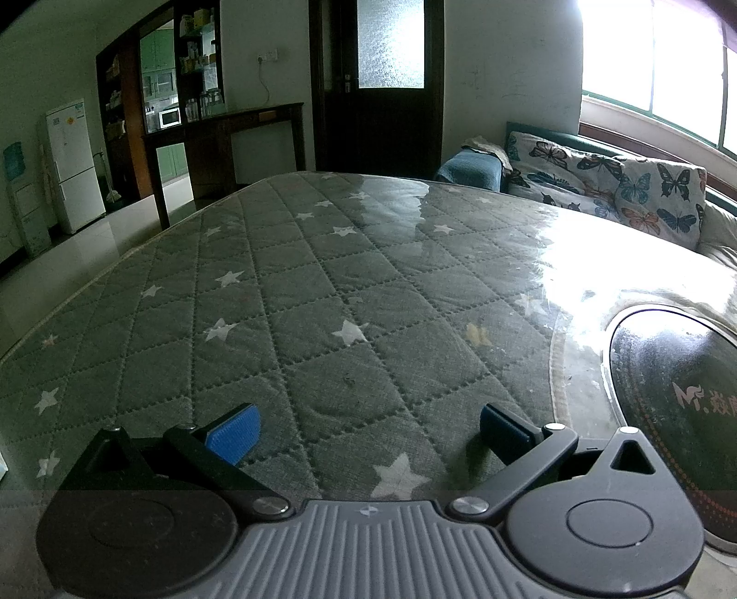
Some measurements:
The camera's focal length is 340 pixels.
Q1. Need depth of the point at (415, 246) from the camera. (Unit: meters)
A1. About 0.324 m from the camera.

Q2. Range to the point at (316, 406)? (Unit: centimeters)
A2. It's roughly 17.7 cm from the lens.

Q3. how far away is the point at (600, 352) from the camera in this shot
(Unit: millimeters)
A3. The camera is 206 mm from the point at (600, 352).

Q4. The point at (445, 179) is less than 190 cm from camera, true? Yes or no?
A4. Yes.

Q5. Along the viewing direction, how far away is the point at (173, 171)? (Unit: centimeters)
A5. Roughly 320.0 cm.

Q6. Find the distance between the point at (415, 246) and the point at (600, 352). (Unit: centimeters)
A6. Approximately 19.6 cm.

